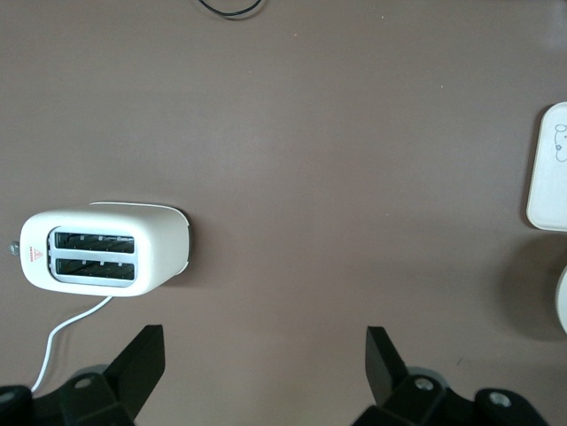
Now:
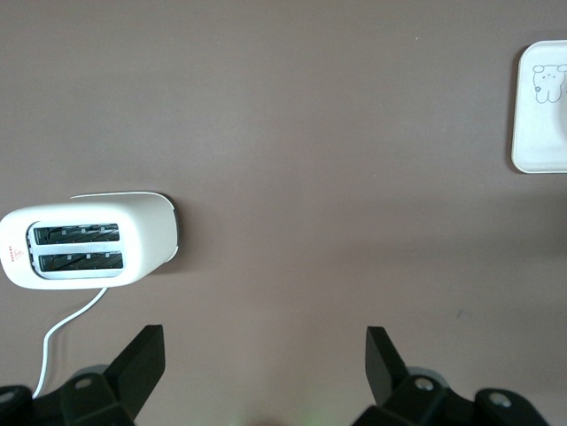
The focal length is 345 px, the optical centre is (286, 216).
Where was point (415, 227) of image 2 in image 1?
[423, 269]
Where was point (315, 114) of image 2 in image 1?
[336, 149]
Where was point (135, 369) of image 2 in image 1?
on the gripper
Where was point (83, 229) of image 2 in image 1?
[101, 236]
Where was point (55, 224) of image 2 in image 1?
[75, 231]
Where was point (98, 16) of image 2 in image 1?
[140, 37]
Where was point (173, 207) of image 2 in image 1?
[188, 223]
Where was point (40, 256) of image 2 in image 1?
[57, 259]
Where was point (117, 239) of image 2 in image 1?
[131, 251]
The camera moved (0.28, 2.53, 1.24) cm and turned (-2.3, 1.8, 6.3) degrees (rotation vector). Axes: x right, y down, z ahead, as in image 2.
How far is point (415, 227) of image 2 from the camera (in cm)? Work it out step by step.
Same point in image 1: (423, 269)
Lens distortion: small
Without the rotation = (423, 269) rotated by (2.3, -1.8, -6.3) degrees = (414, 240)
Disparity in y = 240 - 227 = 13 px
Pixels from centre = 240 - 216 = 24 px
Depth = (focal length * move down - pixels from centre * move ahead) / disparity = (345 * 2.53 - 24 * 1.24) / 13 = (872.85 - 29.76) / 13 = 843.09 / 13 = 64.9 cm
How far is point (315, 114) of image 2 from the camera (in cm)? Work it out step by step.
Same point in image 1: (336, 149)
Lens distortion: small
Without the rotation = (336, 149) rotated by (2.3, -1.8, -6.3) degrees = (317, 130)
Disparity in y = 130 - 114 = 16 px
Pixels from centre = 130 - 216 = -86 px
Depth = (focal length * move down - pixels from centre * move ahead) / disparity = (345 * 2.53 - (-86) * 1.24) / 16 = (872.85 - (-106.64)) / 16 = 979.49 / 16 = 61.2 cm
